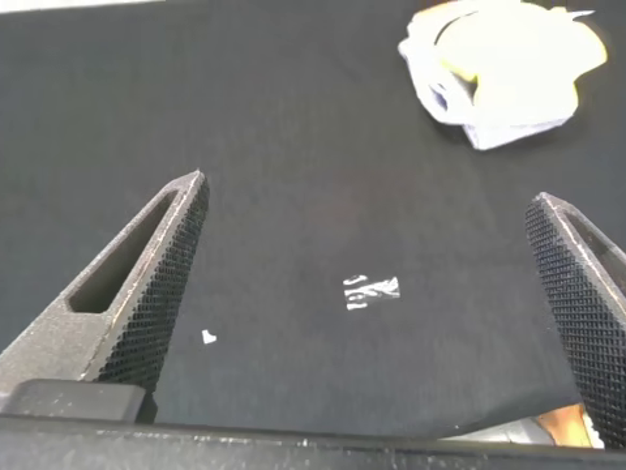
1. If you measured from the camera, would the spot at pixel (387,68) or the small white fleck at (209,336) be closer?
The small white fleck at (209,336).
